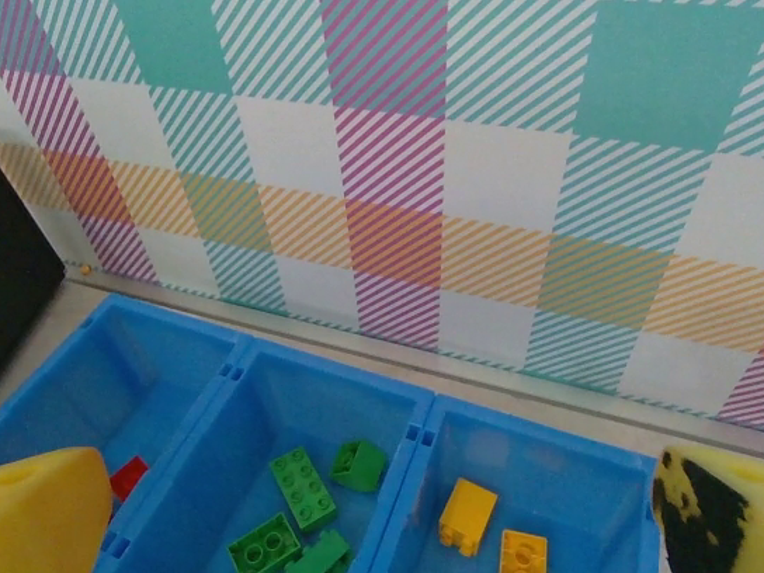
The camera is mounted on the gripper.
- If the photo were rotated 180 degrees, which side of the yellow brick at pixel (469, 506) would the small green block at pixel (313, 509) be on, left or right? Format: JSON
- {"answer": "right"}
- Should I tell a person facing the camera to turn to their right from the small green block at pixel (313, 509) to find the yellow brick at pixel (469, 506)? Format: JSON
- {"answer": "no"}
